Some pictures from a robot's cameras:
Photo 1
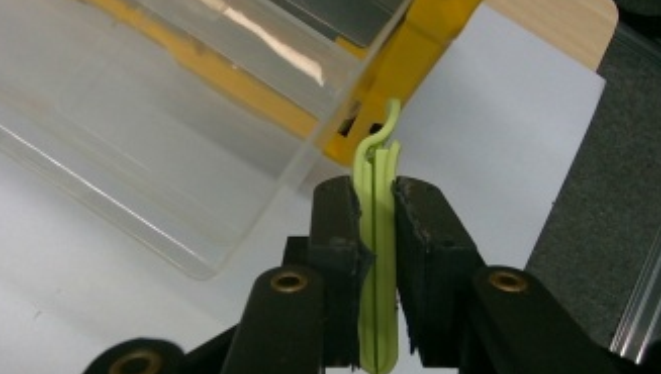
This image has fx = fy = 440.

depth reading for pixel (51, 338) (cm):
28.8
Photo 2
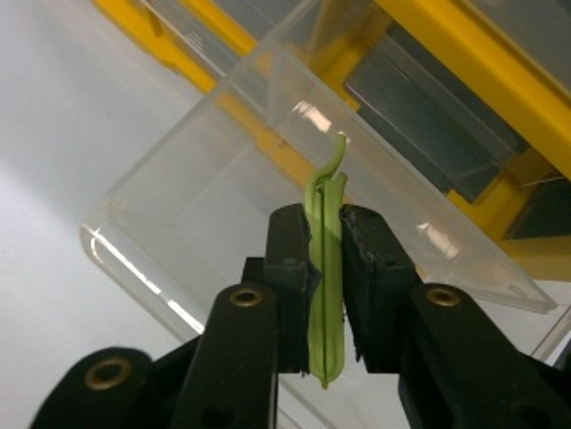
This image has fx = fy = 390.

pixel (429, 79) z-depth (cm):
20.4
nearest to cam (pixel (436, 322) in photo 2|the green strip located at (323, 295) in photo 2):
pixel (436, 322) in photo 2
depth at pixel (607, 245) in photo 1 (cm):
100.3
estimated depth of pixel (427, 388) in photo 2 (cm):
6.2
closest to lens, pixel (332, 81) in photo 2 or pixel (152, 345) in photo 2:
pixel (332, 81) in photo 2
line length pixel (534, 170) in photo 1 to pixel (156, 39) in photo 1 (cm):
30.3
